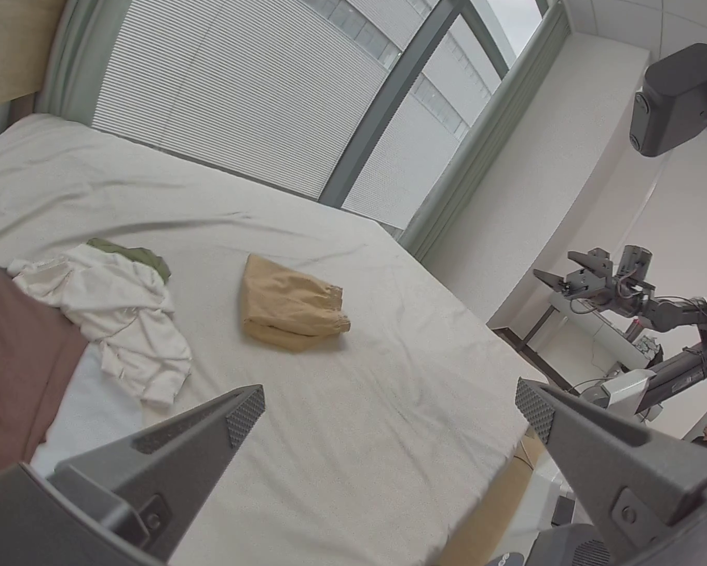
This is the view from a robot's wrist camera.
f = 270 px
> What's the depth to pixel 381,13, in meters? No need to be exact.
about 1.02 m
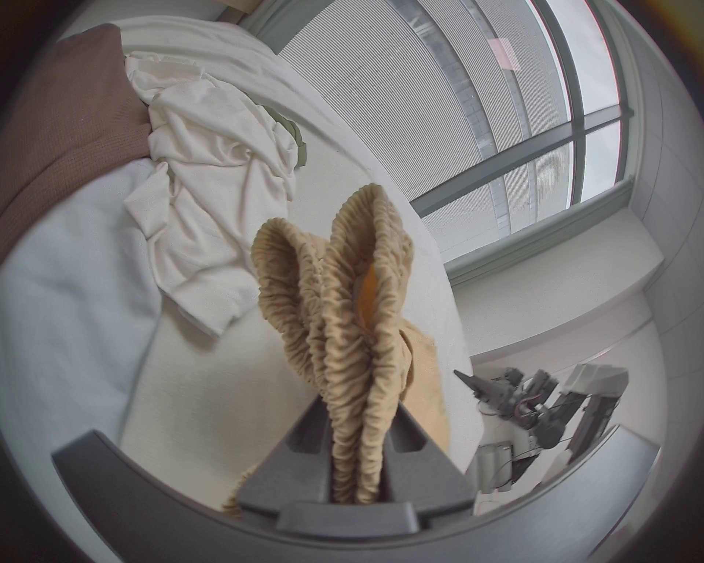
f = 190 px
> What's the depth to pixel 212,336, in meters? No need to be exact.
about 0.11 m
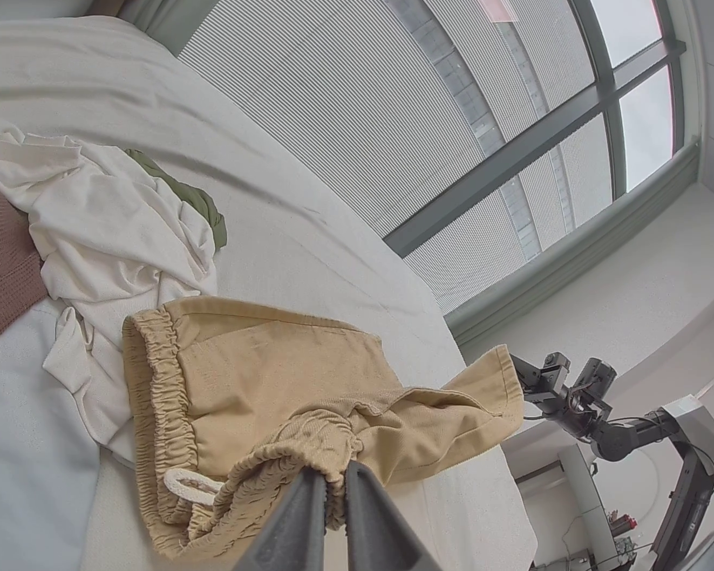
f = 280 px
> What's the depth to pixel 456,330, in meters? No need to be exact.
about 1.89 m
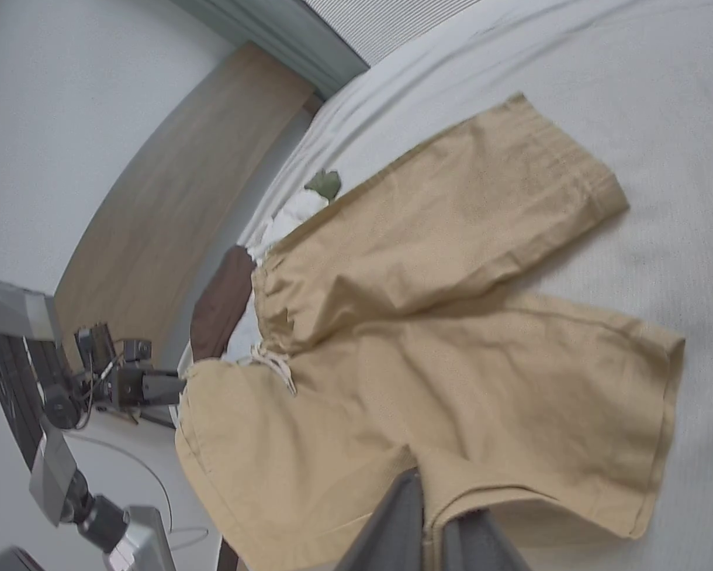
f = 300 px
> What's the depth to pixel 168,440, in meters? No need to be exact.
about 0.94 m
